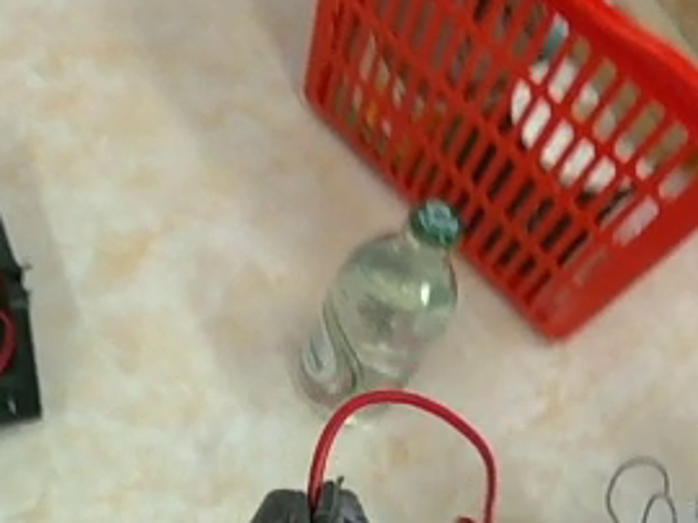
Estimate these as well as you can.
estimated width of the Chang bottle: 6.0 centimetres
depth of the red basket: 56.7 centimetres
the Chang bottle camera depth: 50.5 centimetres
